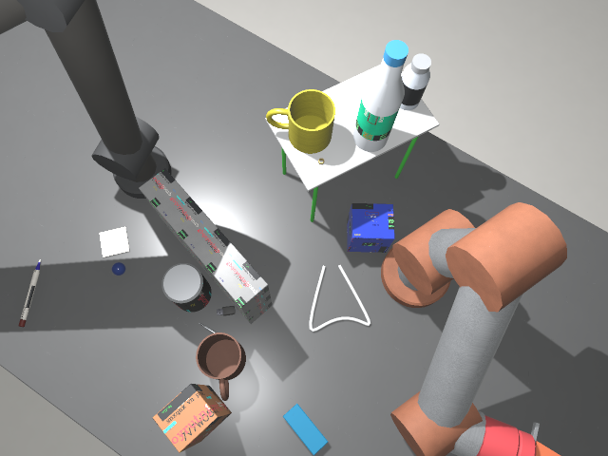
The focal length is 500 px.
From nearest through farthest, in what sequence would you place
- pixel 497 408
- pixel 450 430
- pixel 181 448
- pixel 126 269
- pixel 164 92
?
1. pixel 181 448
2. pixel 450 430
3. pixel 497 408
4. pixel 126 269
5. pixel 164 92

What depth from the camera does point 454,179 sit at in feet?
3.601

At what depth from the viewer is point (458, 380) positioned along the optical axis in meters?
0.748

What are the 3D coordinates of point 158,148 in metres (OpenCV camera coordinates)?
(-0.310, -0.169, 1.067)

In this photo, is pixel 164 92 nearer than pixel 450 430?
No

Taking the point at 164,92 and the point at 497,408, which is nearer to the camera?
the point at 497,408

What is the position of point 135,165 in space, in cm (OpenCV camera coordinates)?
(-31.5, -11.6, 93.6)

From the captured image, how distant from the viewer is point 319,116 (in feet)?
2.854

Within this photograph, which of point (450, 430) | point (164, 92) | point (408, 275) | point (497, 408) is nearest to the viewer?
point (450, 430)

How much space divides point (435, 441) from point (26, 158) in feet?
3.257

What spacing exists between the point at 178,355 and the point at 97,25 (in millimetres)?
610

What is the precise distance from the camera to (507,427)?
828mm

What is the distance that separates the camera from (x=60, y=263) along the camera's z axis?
1.017 meters

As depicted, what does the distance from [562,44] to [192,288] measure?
1.874 metres

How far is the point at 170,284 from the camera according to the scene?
0.898 metres

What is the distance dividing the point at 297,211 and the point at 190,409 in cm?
46.5

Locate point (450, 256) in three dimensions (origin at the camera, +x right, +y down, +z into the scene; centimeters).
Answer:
(20.1, 3.8, 68.5)

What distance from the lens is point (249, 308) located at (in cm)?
84.9

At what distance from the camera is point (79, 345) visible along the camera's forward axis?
3.173ft

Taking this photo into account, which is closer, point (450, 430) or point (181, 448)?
point (181, 448)

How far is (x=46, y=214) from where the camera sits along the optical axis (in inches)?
41.31

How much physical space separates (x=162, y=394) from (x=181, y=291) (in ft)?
0.695

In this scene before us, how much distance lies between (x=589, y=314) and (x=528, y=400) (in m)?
0.219
